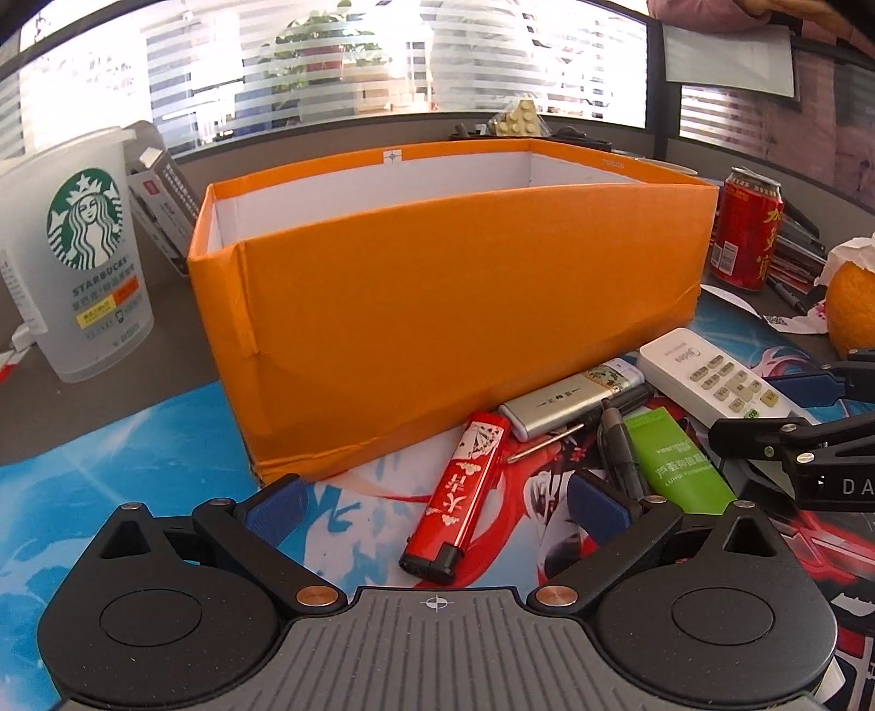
1. Please state whether the remote is down or up from the red lighter in the image frame.
Up
2. To place the green tube at the orange box seen at 378,297, which direction across the image would it travel, left or right?
Left
3. Horizontal direction for moving the red lighter to the remote? (left/right)
Right
4. Based on the image, is the red lighter less than 1.7 in across? Yes or no?
Yes
5. To get to the orange box seen at 378,297, what vertical direction in the photo does the green tube need to move in?
Up
